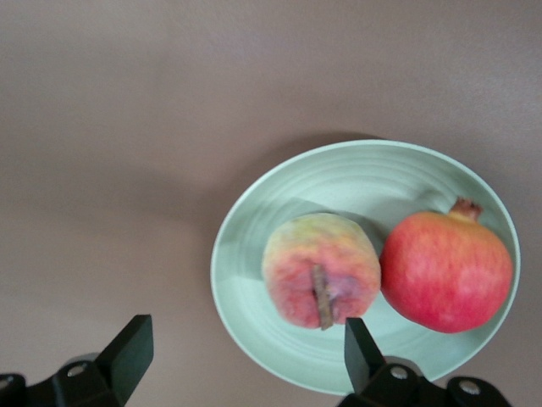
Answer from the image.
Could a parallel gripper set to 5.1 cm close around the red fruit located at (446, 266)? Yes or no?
No
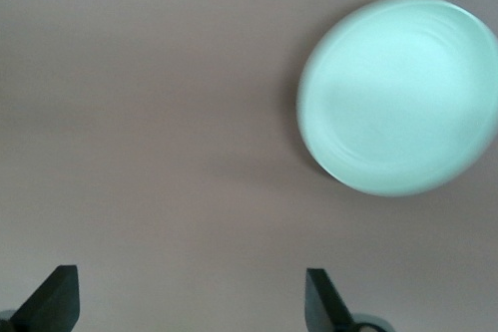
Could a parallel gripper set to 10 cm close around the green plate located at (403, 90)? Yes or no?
No
